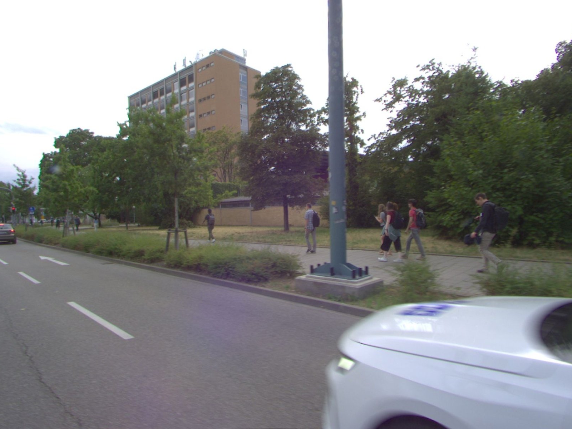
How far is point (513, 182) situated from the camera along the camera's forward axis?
13.2 meters

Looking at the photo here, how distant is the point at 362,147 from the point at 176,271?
20472 millimetres

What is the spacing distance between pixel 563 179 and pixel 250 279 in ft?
34.8

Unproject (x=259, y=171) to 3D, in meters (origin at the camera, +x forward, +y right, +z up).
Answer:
(23.14, -1.81, 2.72)

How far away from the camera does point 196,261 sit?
9537mm

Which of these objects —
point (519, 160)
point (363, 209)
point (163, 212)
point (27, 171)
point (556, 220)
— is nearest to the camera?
point (556, 220)

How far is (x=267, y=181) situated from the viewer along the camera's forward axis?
23328mm

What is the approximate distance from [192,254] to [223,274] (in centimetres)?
174

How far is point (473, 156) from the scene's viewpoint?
42.9 ft

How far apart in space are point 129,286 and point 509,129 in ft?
42.8

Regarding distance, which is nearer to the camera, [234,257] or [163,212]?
[234,257]

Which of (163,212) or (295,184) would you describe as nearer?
(295,184)

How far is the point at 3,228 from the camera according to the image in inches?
937

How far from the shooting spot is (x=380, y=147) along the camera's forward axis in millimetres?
23412

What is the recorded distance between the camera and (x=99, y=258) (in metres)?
14.5

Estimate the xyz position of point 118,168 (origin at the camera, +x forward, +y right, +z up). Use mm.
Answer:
(31822, -15462, 4060)

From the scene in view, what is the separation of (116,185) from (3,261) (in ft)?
76.1

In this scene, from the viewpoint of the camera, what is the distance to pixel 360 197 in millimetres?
29721

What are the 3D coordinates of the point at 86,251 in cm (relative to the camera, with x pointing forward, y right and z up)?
(1604, -933, -168)

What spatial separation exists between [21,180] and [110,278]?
2962cm

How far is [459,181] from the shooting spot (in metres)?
13.1

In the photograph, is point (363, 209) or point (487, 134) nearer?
point (487, 134)

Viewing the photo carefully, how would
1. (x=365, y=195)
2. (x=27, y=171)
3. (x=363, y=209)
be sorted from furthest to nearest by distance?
(x=27, y=171), (x=365, y=195), (x=363, y=209)
